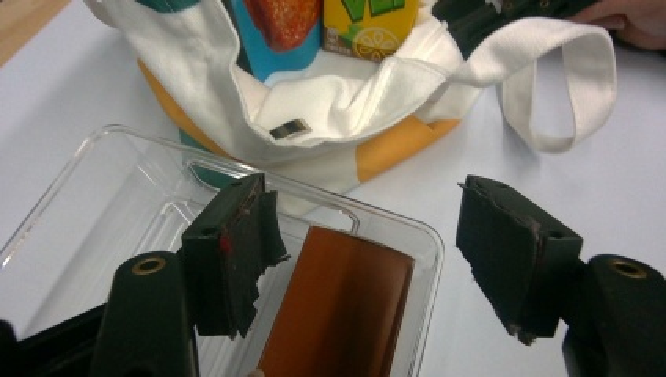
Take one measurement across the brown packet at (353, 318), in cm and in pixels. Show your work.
Real size ~ 4.6 cm
Edge pixels: (284, 298), (396, 332)
Size in pixels = sqrt((396 - 284)**2 + (332 - 298)**2) = 117 px
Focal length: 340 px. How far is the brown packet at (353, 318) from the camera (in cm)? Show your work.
Distance = focal length * real size / size in pixels = 340 * 4.6 / 117 = 13.4 cm
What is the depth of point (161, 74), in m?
0.16
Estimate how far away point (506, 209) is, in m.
0.08
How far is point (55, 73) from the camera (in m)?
0.26
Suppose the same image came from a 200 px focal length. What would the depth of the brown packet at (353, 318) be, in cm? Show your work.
Distance = focal length * real size / size in pixels = 200 * 4.6 / 117 = 7.9 cm
